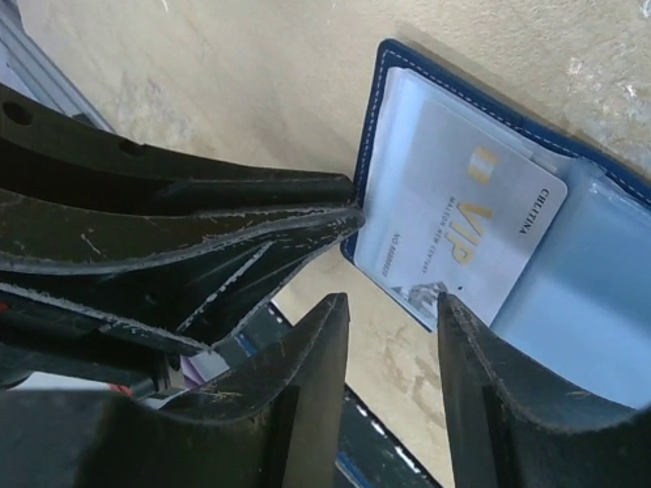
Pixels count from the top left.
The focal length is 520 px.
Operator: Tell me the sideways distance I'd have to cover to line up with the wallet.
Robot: 2.7 inches to the right
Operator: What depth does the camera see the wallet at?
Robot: 5.5 inches
